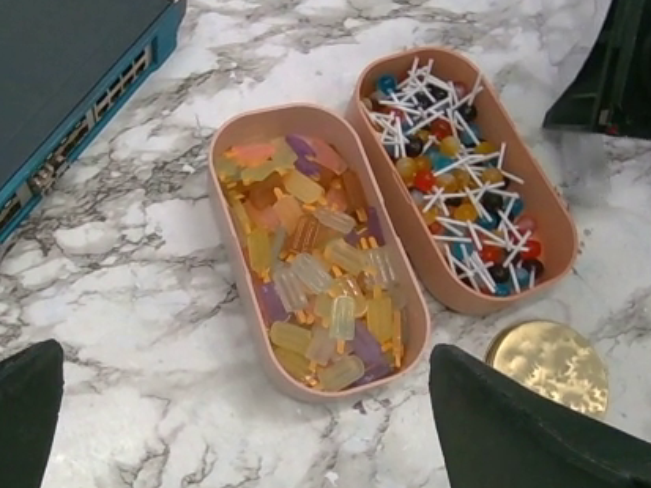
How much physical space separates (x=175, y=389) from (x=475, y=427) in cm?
28.0

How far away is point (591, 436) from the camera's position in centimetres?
9.0

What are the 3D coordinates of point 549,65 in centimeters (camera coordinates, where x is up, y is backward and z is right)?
(14.8, -53.7, 18.5)

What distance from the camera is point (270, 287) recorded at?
374 millimetres

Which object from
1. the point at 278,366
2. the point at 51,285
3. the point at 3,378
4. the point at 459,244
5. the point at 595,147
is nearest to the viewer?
the point at 3,378

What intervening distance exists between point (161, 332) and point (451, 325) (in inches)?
7.60

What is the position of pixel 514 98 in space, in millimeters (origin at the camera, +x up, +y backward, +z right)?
(116, -515, 150)

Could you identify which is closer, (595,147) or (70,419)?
(70,419)

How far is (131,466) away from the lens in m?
0.342

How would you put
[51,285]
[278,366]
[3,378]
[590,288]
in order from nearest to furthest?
1. [3,378]
2. [278,366]
3. [51,285]
4. [590,288]

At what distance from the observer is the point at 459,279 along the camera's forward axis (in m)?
0.416

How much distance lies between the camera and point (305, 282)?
37.7cm

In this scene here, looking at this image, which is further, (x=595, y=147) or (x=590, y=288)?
(x=595, y=147)

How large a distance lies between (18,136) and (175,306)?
139 millimetres

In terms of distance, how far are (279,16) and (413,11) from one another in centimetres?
11.4

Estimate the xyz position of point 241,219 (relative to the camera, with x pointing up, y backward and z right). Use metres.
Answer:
(0.015, -0.387, -0.053)

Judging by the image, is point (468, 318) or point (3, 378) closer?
point (3, 378)

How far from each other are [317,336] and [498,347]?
5.08 inches

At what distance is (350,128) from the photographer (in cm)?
41.3

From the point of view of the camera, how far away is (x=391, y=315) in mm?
384

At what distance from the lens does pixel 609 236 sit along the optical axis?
0.483m

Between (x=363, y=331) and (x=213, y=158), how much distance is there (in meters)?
0.142

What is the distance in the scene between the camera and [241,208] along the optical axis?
389mm
